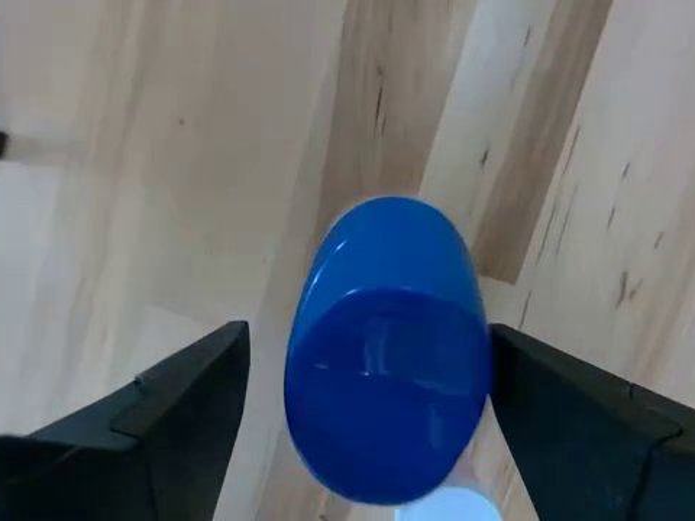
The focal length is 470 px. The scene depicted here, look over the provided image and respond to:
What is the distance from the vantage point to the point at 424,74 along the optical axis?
0.553 ft

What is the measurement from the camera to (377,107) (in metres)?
0.17

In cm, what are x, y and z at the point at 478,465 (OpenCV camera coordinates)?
(5.2, 8.1, 18.5)

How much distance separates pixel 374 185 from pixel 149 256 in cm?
9.1

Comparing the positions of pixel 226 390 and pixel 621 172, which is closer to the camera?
pixel 226 390

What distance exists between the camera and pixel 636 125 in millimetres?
167

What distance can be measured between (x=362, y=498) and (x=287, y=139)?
12.4 centimetres

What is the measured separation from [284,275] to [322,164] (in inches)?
1.75

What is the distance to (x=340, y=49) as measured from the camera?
0.554 ft

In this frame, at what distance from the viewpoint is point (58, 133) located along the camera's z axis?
6.96 inches

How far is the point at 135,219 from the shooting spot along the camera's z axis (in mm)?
180

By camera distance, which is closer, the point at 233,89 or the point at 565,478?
the point at 565,478

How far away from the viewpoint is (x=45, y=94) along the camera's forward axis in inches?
6.89

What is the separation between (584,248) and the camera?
173 millimetres

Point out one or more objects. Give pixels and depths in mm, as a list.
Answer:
- blue-capped bottle [390,368]: 88 mm

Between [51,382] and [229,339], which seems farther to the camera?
[51,382]

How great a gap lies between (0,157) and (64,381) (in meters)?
0.09

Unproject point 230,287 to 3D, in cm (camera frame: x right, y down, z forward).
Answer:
(-4.6, 1.0, 18.1)
